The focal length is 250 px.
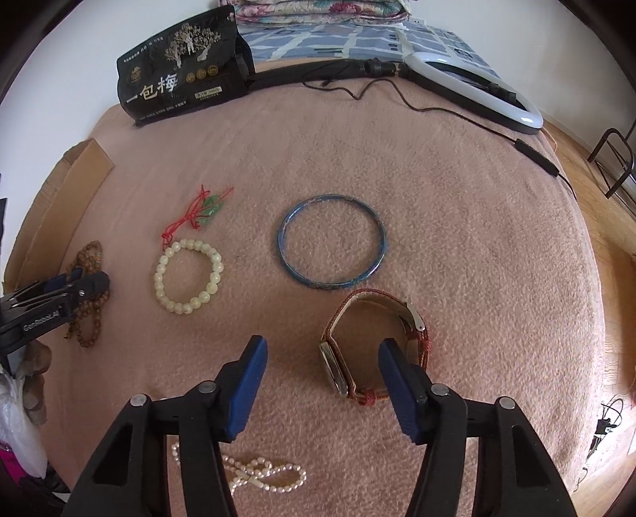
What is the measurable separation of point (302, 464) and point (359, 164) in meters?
0.217

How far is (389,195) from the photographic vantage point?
0.169 m

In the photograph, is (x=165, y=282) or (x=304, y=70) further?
(x=304, y=70)

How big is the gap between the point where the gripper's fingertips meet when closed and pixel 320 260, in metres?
0.052

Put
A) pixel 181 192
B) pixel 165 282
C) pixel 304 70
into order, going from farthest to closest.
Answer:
pixel 304 70 → pixel 181 192 → pixel 165 282

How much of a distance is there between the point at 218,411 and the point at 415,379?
6.9cm

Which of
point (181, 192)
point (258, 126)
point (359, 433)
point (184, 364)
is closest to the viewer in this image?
point (359, 433)

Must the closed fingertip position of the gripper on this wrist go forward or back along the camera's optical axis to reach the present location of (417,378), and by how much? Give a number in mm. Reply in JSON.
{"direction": "back", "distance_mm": 51}

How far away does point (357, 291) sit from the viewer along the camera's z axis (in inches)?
5.18

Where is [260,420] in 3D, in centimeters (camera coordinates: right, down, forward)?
(-3.4, 8.3, 12.0)

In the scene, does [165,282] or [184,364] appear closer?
[184,364]

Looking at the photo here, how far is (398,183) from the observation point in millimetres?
173

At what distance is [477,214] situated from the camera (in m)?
0.158

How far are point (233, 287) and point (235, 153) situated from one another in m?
0.139

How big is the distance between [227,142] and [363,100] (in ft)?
0.536

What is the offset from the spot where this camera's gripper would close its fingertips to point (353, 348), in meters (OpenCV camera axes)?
(0.017, 0.004, 0.002)

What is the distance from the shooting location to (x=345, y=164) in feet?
0.607

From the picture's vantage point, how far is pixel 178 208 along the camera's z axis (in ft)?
0.603

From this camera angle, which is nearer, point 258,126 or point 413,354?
point 413,354

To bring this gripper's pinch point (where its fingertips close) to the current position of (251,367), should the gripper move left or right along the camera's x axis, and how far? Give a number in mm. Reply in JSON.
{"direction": "left", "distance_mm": 28}

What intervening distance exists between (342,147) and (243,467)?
0.251 m

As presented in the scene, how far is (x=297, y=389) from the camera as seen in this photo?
0.125 m

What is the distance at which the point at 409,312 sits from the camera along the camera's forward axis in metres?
0.121

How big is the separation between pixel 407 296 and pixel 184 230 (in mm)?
173

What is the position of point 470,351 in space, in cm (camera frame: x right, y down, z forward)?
(9.2, 4.6, 12.3)

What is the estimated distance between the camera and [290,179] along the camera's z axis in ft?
0.598

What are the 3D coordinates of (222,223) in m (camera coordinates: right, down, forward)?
(-0.074, -0.040, 0.172)
